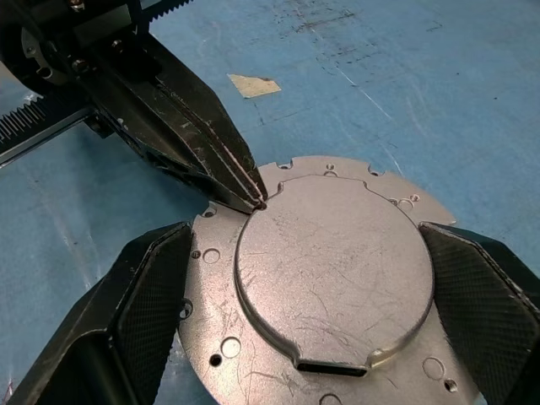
Is the spot at pixel (x=131, y=229) less than 30 centimetres away from where the picture was taken? Reply YES or NO.
YES.
From where this photo was taken, how far away is the spot at pixel (x=390, y=328)? Round it.
The depth of the spot at pixel (x=390, y=328) is 8 centimetres.
Where along the depth axis is the small pale scrap at (x=252, y=85), counting from the camera? Round it.
The small pale scrap at (x=252, y=85) has a depth from the camera of 21 centimetres.
Give the depth of the spot at pixel (x=153, y=270) relative to the camera. Round it.
The spot at pixel (x=153, y=270) appears at a camera distance of 7 centimetres.
Distance of the spot at pixel (x=267, y=104) from the lens? Round it.
Relative to the camera, the spot at pixel (x=267, y=104) sits at a depth of 20 centimetres.
How much distance separates the camera from the spot at pixel (x=247, y=250)? Round it.
In this image, the depth of the spot at pixel (x=247, y=250) is roughly 9 centimetres.
Give an estimate of the distance between the spot at pixel (x=497, y=245) and the small pale scrap at (x=252, y=85). Round it.
The spot at pixel (x=497, y=245) and the small pale scrap at (x=252, y=85) are 17 centimetres apart.
Determine the distance from the spot at pixel (x=267, y=104) to the spot at pixel (x=153, y=270). Round it.
The 3D distance between the spot at pixel (x=267, y=104) and the spot at pixel (x=153, y=270) comes to 15 centimetres.
